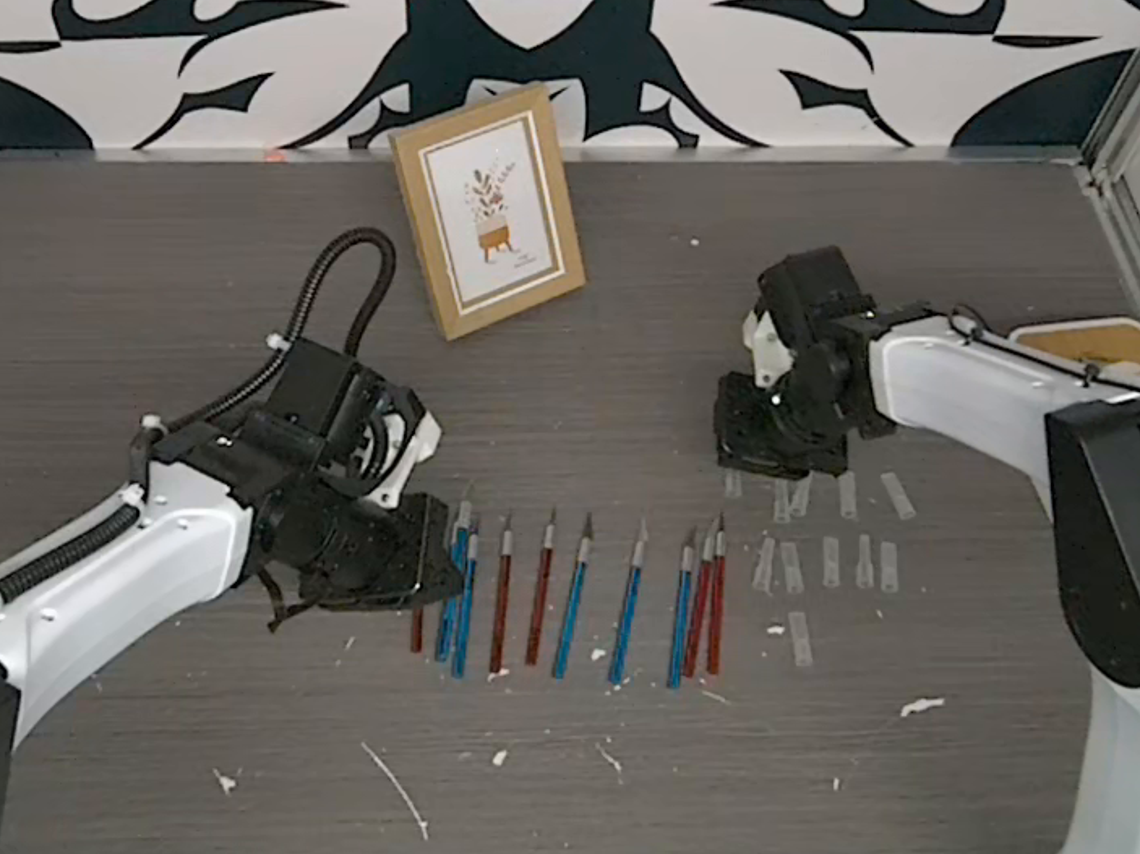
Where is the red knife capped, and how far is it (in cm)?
(534, 631), 91.9 cm
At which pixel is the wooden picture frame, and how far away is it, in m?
(485, 195), 1.062 m
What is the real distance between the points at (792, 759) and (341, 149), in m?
0.721
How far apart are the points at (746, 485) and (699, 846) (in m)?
0.282
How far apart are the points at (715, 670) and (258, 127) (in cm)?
68.4
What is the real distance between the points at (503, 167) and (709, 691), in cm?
45.4
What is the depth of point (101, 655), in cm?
53.5
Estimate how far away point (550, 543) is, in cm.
96.2
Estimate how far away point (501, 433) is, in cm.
104.2
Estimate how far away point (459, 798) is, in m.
0.854
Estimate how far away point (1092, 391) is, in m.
0.596
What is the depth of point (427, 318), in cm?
108.2
